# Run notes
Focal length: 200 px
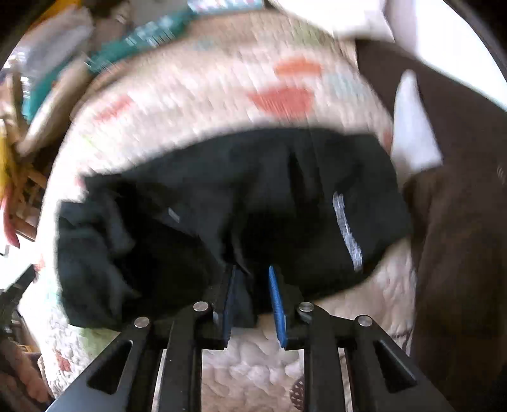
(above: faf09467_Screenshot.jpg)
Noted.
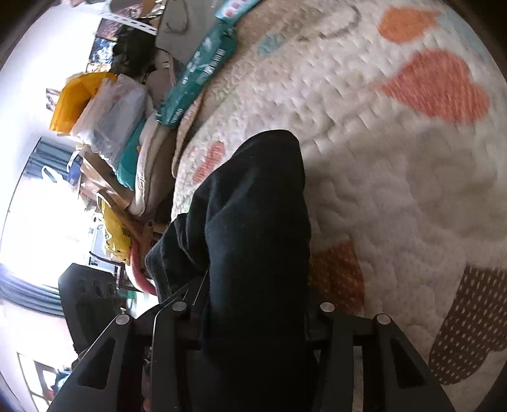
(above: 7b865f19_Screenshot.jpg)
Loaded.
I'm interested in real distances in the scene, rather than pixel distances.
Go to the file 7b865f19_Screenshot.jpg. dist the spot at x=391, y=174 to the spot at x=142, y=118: 33 in.
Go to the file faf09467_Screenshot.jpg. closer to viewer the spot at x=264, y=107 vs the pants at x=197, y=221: The pants at x=197, y=221.
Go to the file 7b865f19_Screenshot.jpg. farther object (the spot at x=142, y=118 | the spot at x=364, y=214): The spot at x=142, y=118.
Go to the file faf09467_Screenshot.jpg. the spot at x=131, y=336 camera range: 2 in.
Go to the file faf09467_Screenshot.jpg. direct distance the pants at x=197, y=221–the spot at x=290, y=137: 5 in.
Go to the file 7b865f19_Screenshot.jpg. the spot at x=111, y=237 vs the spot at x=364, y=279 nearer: The spot at x=364, y=279.
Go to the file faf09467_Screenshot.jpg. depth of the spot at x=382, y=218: 6 in.
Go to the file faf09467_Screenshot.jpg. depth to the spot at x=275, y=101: 9 in.
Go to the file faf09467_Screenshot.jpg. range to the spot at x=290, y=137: 7 in.
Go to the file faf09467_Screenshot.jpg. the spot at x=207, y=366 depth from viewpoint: 5 in.
